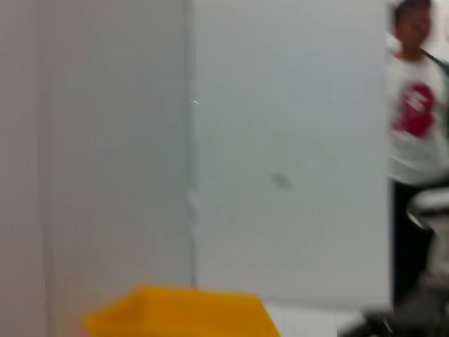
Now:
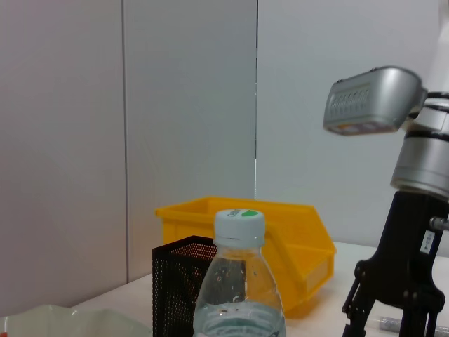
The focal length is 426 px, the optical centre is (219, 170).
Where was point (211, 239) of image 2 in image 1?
out of view
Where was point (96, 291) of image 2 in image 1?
out of view
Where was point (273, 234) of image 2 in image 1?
out of view
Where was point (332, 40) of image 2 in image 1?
[260, 97]
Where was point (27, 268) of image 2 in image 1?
out of view
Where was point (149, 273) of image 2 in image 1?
out of view
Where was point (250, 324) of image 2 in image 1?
out of view
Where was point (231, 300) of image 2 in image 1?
out of view
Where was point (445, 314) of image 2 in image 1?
out of view
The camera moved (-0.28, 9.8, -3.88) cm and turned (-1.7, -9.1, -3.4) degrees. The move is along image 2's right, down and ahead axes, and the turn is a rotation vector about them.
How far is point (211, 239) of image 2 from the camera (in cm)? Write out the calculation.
Match in image 1: out of view, so can't triangulate
Depth ~ 47.3 cm
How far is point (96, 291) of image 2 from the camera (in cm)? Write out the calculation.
Match in image 1: out of view, so can't triangulate
Depth ~ 59.9 cm
